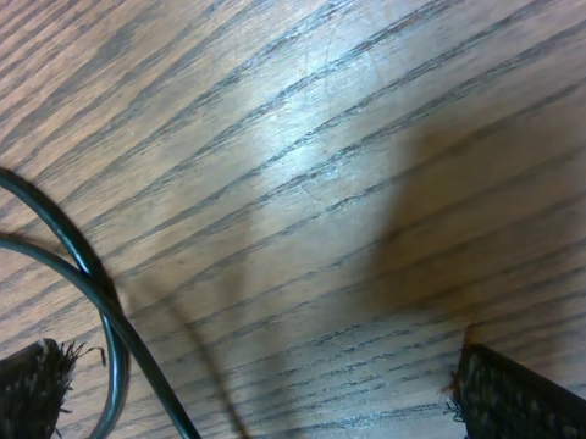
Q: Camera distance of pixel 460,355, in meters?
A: Its depth is about 0.100 meters.
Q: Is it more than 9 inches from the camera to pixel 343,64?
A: no
